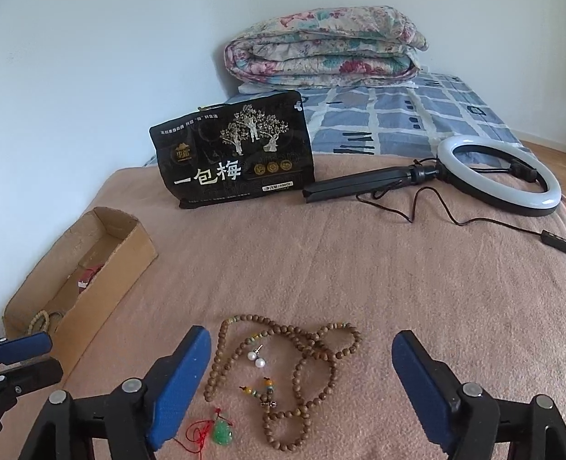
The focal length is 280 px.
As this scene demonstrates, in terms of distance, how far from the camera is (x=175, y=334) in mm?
277

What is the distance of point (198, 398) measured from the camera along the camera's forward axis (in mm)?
218

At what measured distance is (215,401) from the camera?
0.214m

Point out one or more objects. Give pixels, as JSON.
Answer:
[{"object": "wooden bead necklace", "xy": [295, 375]}]

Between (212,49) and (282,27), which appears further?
(212,49)

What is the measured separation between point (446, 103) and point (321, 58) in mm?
470

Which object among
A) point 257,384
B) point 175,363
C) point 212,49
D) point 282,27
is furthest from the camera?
point 212,49

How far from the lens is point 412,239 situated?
0.318 metres

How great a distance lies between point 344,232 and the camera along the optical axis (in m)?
0.350

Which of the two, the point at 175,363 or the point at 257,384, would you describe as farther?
the point at 257,384

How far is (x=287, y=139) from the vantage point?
38.7 cm

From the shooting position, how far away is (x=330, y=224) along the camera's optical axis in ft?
1.194

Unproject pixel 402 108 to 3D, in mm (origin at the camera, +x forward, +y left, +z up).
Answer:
(706, -335, 355)

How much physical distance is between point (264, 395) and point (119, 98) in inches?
30.14

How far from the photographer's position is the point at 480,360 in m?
0.189

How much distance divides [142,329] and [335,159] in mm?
399

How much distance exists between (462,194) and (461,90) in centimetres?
83.0

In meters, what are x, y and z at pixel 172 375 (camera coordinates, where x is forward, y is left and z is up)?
(0.077, 0.036, -0.046)
